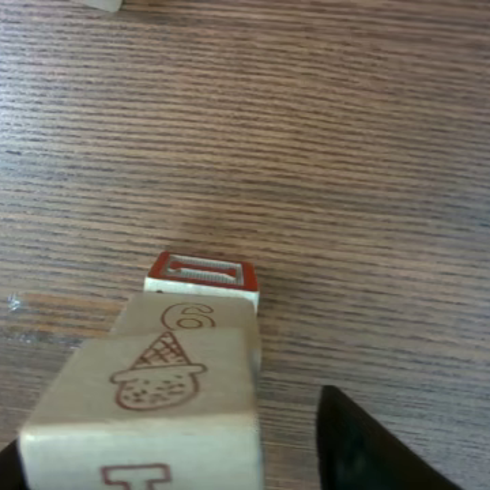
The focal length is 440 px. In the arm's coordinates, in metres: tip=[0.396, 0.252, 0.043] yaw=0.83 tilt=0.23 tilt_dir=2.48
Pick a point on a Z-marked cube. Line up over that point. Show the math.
Z-marked cube: pixel (142, 423)
Going straight down, the gripper lands at: (213, 317)
Gap right in the picture ≈ -0.008 m
Gap up in the picture ≈ 0.017 m (as if seen from straight overhead; perspective puts the point's pixel below the landing spot)
Picture right, in the arm's axes = (cos(yaw), sin(yaw)) = (cos(0.83), sin(0.83)) = (0.675, 0.738)
Picture up, in the arm's axes = (-sin(yaw), cos(yaw)) = (-0.738, 0.675)
Move = gap right × picture right + gap up × picture up = -0.008 × (0.675, 0.738) + 0.017 × (-0.738, 0.675) = (-0.018, 0.006) m
New position = tip + move = (0.396, 0.252) + (-0.018, 0.006) = (0.378, 0.258) m
Length of the move = √((-0.018)² + 0.006²) = 0.019 m
Lined up before the move (within 0.02 m)? 0.019 < 0.02, so yes
